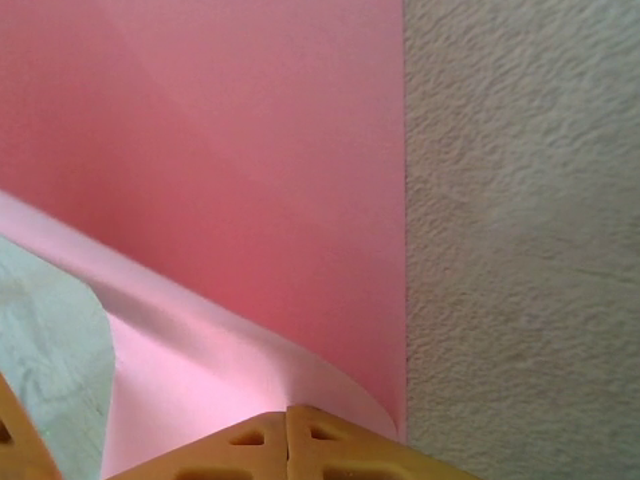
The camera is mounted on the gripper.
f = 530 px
[request] Camera-to-spot at column 318, row 156 range, in centimetres? Round it.
[reply] 6
[request] The spot at column 287, row 136 — depth, in centimetres? Round it.
[reply] 7
[request] What distance separates the spot at column 247, row 28 from the camera, in centimetres? Round it.
[reply] 6
[request] Can you tell how far the spot at column 486, row 471 is from the camera, in centimetres? Round it.
[reply] 6
[request] For this image, determine the depth of the spot at column 345, row 46. I need it in centimetres. Round it.
[reply] 6
[request] Depth to the spot at column 389, row 329, please. I need it in centimetres. Round it.
[reply] 7
